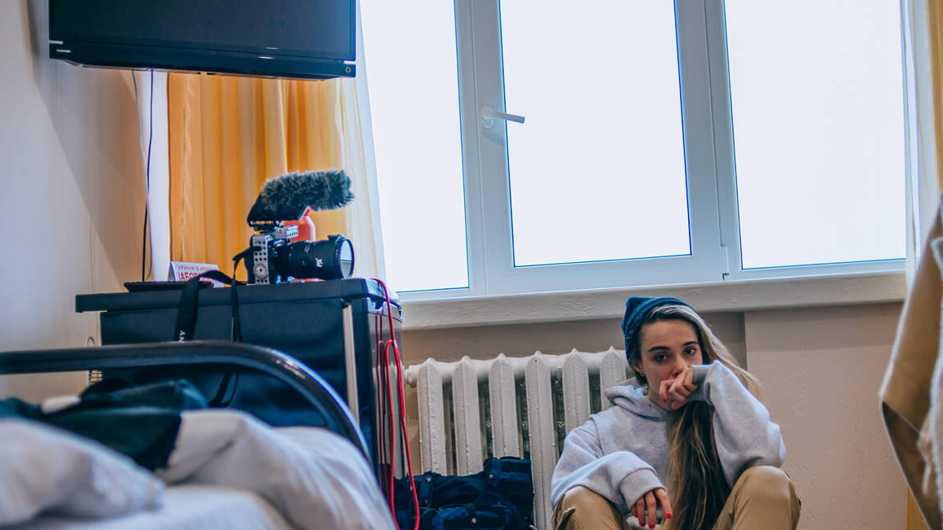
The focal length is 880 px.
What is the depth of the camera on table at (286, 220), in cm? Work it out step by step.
Edge pixels: (233, 257), (354, 257)
Real span ≈ 26.1 cm
Span in pixels = 354 - 233 = 121 px
Distance from the camera = focal length · real span / span in pixels = 880 · 26.1 / 121 = 189.8 cm
